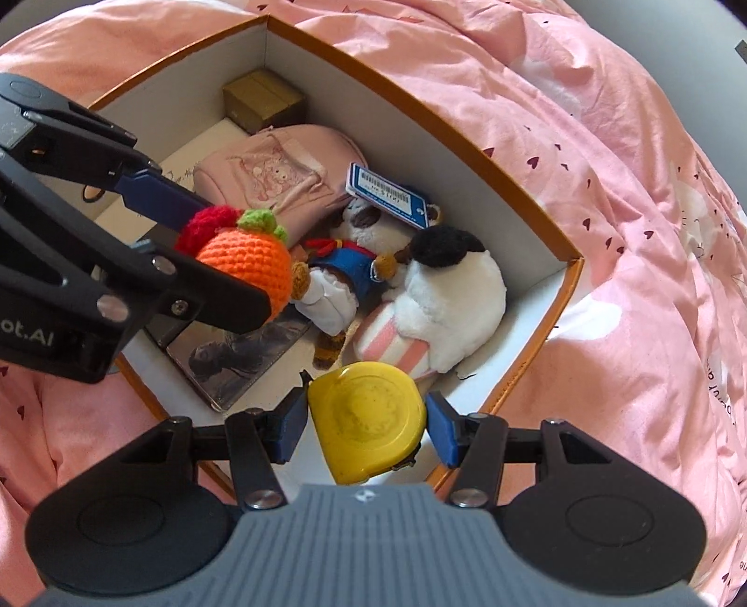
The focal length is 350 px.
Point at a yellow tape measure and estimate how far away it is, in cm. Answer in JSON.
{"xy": [368, 422], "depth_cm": 13.2}
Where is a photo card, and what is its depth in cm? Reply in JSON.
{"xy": [243, 354], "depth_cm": 21.9}
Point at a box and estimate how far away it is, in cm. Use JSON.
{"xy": [527, 205], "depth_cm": 19.0}
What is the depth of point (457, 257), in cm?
19.2
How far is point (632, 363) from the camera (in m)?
0.20
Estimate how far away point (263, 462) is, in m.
0.07
